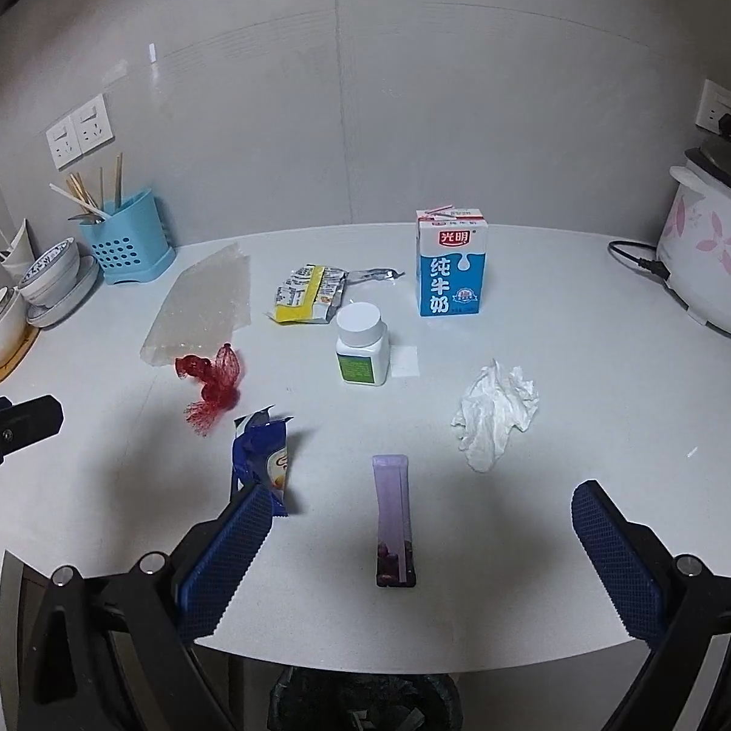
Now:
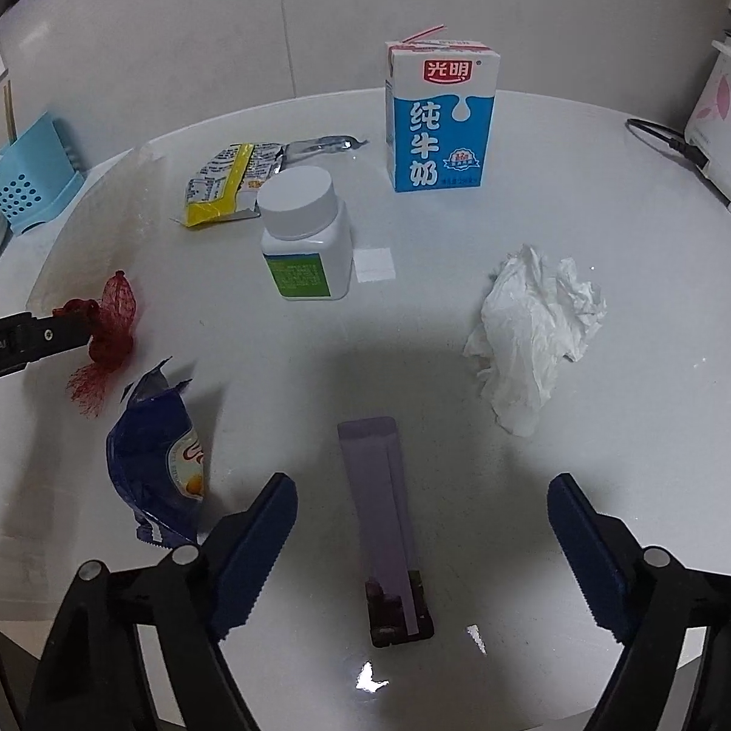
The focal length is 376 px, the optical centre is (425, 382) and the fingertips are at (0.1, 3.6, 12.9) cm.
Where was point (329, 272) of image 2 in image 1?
[375, 368]
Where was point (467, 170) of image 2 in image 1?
[469, 302]
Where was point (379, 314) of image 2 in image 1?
[405, 396]
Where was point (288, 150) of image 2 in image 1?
[349, 276]
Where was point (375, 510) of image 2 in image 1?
[390, 506]
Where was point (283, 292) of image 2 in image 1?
[345, 377]
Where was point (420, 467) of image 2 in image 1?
[419, 485]
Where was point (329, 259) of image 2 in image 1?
[376, 361]
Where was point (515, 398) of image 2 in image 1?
[480, 450]
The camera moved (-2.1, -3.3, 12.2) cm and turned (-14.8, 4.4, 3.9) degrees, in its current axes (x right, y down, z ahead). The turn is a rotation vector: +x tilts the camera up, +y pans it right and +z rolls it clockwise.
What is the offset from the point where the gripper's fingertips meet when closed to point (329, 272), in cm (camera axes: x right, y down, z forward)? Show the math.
Same point in image 1: (375, 368)
Lens distortion: small
Corrected for the turn = (375, 368) rotated by (14.8, -4.4, -3.9) degrees = (338, 271)
Parallax in x = 338 − 329 = 9 px, too small to triangulate
Depth ≈ 17.9 cm
Right of the camera ≈ -4.9 cm
Down from the camera ≈ -5.6 cm
From the fingertips = (right, down, depth) − fingertips = (-4.9, -5.6, 17.9) − (0.1, 3.6, 12.9) = (-5.0, -9.2, 5.0) cm
Between the fingers? no
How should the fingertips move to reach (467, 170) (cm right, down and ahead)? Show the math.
Same point in image 1: (469, 302)
Lens distortion: too large to triangulate
Depth ≈ 23.5 cm
Right of the camera ≈ 3.0 cm
Down from the camera ≈ -15.1 cm
From the fingertips = (right, down, depth) − fingertips = (3.0, -15.1, 23.5) − (0.1, 3.6, 12.9) = (2.9, -18.7, 10.6) cm
Between the fingers? no
